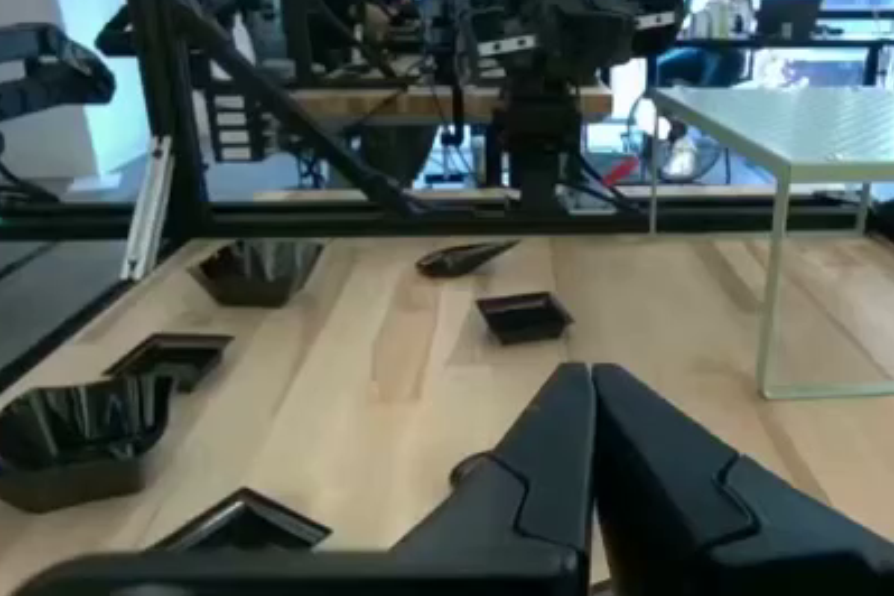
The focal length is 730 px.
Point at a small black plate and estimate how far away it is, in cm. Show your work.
Position in the image: (178, 357)
Edges: (115, 364), (218, 364)
Span in the image = 218 - 115 = 103 px
True span ≈ 6.9 cm
Distance from the camera = focal length · true span / span in the image = 730 · 6.9 / 103 = 48.9 cm
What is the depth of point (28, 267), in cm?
74.6
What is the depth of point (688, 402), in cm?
45.9
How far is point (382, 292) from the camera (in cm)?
62.1
